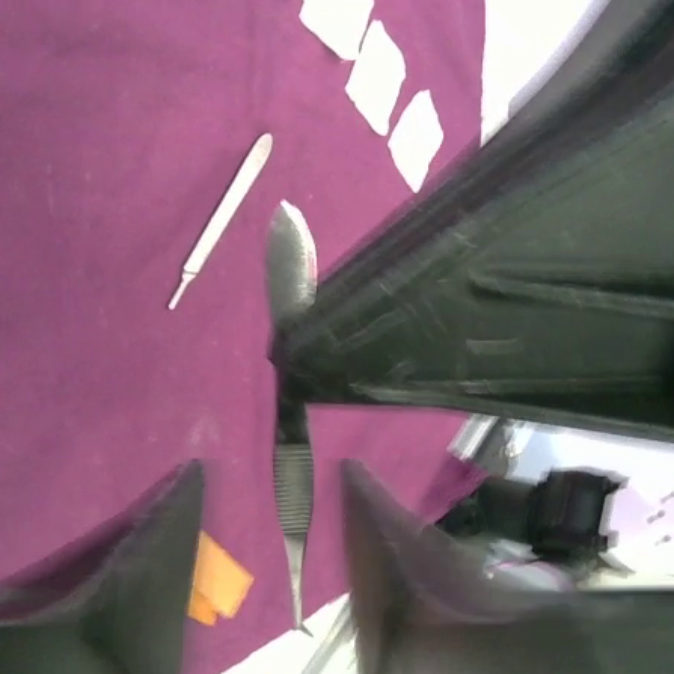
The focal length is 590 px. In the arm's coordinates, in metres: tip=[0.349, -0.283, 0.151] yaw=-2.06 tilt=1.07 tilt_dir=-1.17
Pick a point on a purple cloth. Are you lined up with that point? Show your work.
Purple cloth: at (26, 159)
Going straight down, the gripper lands at: (24, 405)
Offset right in the picture ≈ 0.002 m
Offset up in the picture ≈ 0.098 m
Picture right, in the arm's axes = (cos(yaw), sin(yaw)) = (cos(-2.06), sin(-2.06)) = (-0.470, -0.883)
Picture up, in the arm's axes = (-sin(yaw), cos(yaw)) = (0.883, -0.470)
Move = offset right · picture right + offset up · picture up = 0.002 · (-0.470, -0.883) + 0.098 · (0.883, -0.470) = (0.086, -0.048) m
Target = tip + move = (0.349, -0.283) + (0.086, -0.048) = (0.435, -0.331) m
Distance to move = √(0.086² + (-0.048)²) = 0.098 m
Lined up (within 0.02 m)? 0.098 ≥ 0.02, so no
